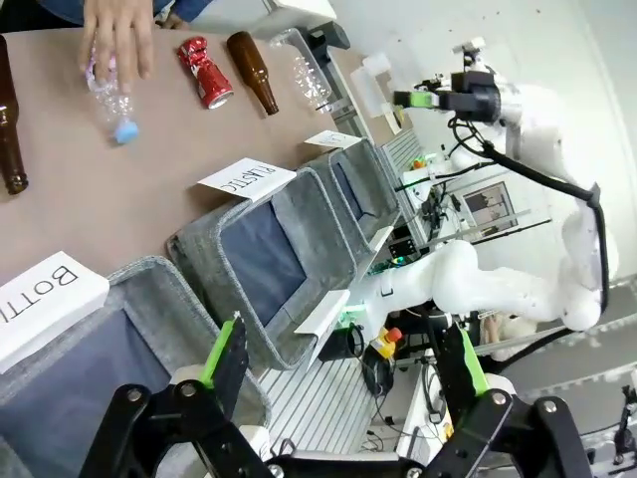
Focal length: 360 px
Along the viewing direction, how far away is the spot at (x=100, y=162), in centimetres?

39.0 cm

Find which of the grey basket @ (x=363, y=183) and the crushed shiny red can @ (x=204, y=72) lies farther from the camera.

The grey basket

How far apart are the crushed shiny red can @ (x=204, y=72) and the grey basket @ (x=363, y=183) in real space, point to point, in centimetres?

53.2 cm

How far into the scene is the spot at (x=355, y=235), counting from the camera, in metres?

0.711 m

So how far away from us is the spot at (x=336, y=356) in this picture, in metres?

0.870 m

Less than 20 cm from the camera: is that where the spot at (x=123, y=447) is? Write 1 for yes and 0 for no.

1

